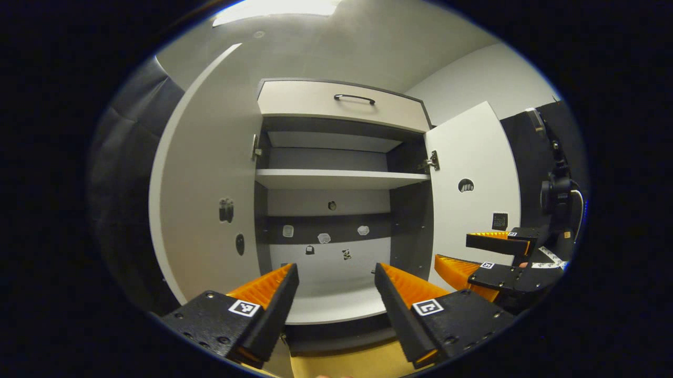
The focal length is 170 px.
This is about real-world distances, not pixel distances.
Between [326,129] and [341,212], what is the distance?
30.5cm

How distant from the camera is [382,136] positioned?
411mm

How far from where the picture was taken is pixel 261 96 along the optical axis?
28.7 centimetres

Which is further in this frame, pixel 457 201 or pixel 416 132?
pixel 416 132

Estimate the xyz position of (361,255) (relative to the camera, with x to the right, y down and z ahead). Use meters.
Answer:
(0.088, 0.256, 0.545)

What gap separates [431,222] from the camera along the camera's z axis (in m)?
0.37

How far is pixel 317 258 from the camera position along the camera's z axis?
1.656 ft

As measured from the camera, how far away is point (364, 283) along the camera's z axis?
52.8cm

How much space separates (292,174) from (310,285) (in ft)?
1.42

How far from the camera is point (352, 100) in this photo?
336mm

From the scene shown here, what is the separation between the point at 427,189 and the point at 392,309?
39.4 centimetres

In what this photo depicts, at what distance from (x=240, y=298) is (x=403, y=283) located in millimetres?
104

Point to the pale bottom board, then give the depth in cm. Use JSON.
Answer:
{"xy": [331, 310], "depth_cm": 37.4}

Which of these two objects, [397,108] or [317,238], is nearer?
[397,108]

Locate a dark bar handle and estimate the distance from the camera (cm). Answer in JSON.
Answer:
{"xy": [354, 98], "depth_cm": 33.9}

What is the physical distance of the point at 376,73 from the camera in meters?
1.22

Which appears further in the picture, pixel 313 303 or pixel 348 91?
pixel 313 303

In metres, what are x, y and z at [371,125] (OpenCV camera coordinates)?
(0.081, -0.171, 0.347)

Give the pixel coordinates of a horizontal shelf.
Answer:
[342, 178]

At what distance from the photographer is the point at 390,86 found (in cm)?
140.9
